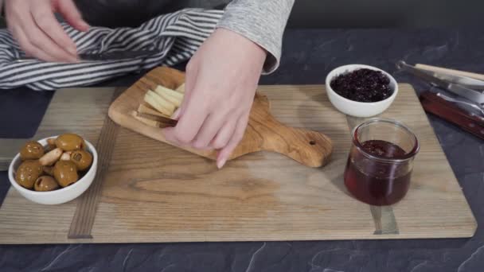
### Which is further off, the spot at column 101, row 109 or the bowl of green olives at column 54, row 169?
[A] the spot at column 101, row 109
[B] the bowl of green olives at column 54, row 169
A

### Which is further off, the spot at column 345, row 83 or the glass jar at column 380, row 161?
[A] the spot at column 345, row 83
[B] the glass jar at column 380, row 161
A

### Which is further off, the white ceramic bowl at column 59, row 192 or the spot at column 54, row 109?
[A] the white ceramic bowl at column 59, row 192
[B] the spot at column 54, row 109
B

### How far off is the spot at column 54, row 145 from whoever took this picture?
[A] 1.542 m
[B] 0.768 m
B

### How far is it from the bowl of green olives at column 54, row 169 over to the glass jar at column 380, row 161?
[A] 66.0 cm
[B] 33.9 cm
B

